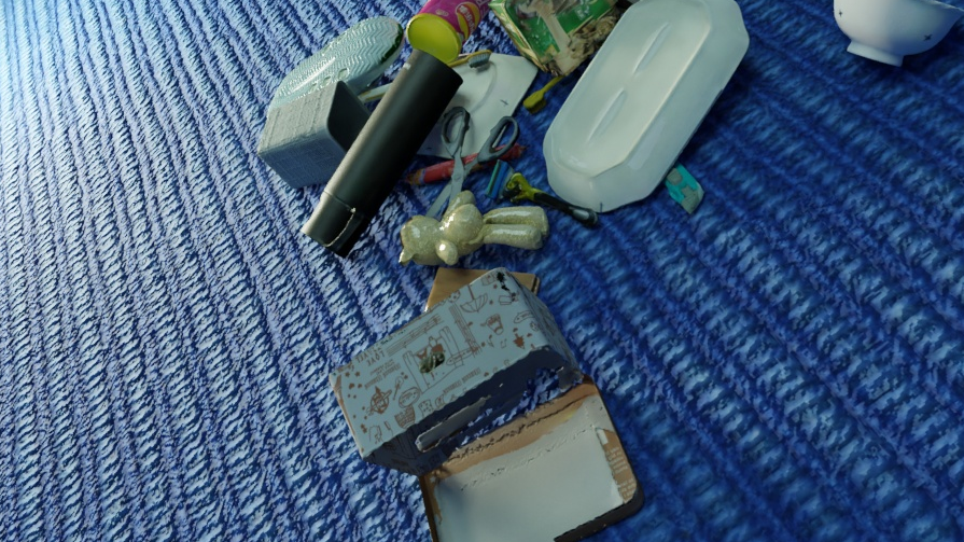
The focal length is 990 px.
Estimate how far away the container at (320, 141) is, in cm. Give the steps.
Edge pixels: (342, 81), (280, 176)
True size parallel to the image plane ≈ 14.0 cm
Size in the image = sqrt((342 - 280)^2 + (176 - 81)^2) = 113 px
Distance = focal length * true size / size in the image = 990 * 14.0 / 113 = 122.7 cm
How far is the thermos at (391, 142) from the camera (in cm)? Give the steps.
Edge pixels: (441, 61), (321, 243)
True size parallel to the image plane ≈ 24.3 cm
Size in the image = sqrt((441 - 321)^2 + (243 - 61)^2) = 218 px
Distance = focal length * true size / size in the image = 990 * 24.3 / 218 = 110.4 cm
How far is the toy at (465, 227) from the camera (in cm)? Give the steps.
Edge pixels: (400, 238), (544, 210)
True size parallel to the image plane ≈ 14.9 cm
Size in the image = sqrt((544 - 400)^2 + (238 - 210)^2) = 147 px
Distance = focal length * true size / size in the image = 990 * 14.9 / 147 = 100.3 cm
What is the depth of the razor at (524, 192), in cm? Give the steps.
Edge pixels: (492, 168), (595, 226)
True size parallel to the image plane ≈ 12.0 cm
Size in the image = sqrt((595 - 492)^2 + (226 - 168)^2) = 118 px
Distance = focal length * true size / size in the image = 990 * 12.0 / 118 = 100.7 cm
